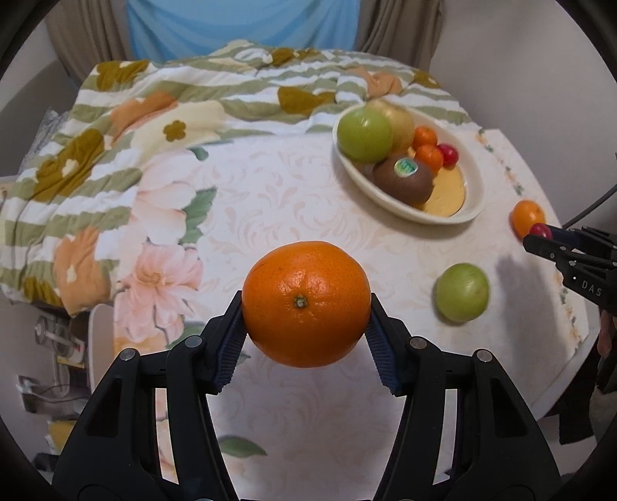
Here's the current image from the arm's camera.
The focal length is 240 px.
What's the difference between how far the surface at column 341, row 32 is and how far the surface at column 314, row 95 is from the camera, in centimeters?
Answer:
41.4 cm
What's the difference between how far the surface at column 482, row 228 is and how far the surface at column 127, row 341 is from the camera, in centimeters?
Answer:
8.6 cm
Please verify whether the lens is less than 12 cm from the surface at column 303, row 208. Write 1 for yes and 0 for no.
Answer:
0
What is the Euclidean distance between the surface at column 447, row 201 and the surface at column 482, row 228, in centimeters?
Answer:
6.3 cm
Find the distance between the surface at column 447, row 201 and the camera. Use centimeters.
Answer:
24.3 cm
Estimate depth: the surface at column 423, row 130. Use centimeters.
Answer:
26.2 cm
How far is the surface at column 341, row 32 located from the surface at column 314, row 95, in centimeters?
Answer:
93.4 cm
